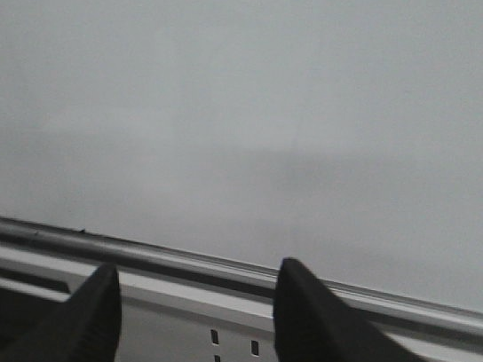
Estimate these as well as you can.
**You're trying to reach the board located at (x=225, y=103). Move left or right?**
right

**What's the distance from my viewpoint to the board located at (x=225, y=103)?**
262 mm

